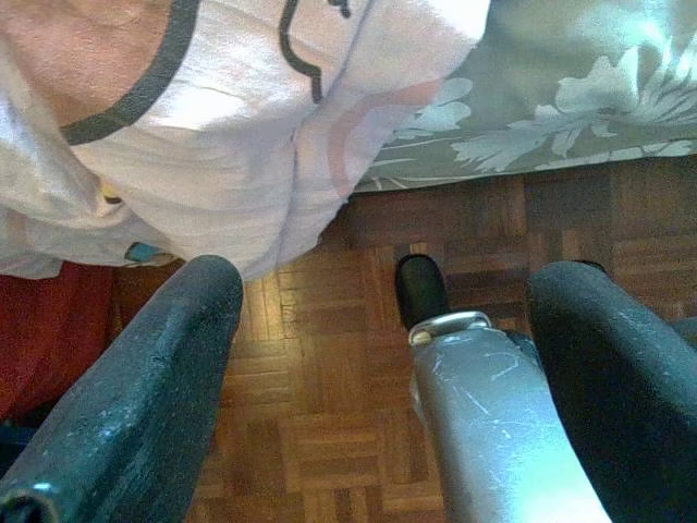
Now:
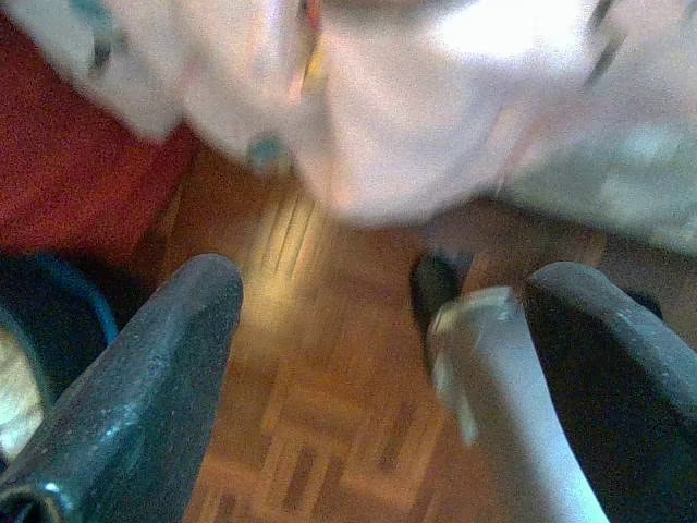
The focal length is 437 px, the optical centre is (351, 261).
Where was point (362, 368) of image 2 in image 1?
[357, 396]
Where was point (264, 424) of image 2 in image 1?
[288, 484]
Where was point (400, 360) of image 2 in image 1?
[389, 373]
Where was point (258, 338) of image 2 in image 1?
[249, 406]
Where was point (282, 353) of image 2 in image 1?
[277, 411]
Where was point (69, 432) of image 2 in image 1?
on the gripper
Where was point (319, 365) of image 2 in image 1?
[316, 408]
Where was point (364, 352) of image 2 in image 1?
[353, 380]
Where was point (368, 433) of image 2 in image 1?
[389, 453]
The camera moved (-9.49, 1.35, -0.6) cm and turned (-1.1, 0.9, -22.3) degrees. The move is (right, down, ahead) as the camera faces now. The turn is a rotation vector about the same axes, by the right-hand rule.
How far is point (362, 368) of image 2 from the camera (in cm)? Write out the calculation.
Same point in image 1: (357, 396)
Lens distortion: small
Corrected for the turn = (357, 396) rotated by (1.1, -0.9, 22.3) degrees = (300, 378)
Parallax in x = 300 − 362 = -62 px
Pixels from centre = 300 − 351 = -51 px
Depth = (focal length × move right − pixels from centre × move ahead) ÷ parallax = (437 × (-9.49) − (-51) × (-0.6)) ÷ (-62) = (-4147.13 − 30.6) ÷ (-62) = -4177.73 ÷ (-62) = 67.4 cm
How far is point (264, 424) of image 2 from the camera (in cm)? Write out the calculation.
Same point in image 1: (288, 484)
Lens distortion: small
Corrected for the turn = (288, 484) rotated by (1.1, -0.9, 22.3) degrees = (204, 433)
Parallax in x = 204 − 264 = -60 px
Pixels from centre = 204 − 351 = -147 px
Depth = (focal length × move right − pixels from centre × move ahead) ÷ parallax = (437 × (-9.49) − (-147) × (-0.6)) ÷ (-60) = (-4147.13 − 88.2) ÷ (-60) = -4235.33 ÷ (-60) = 70.6 cm
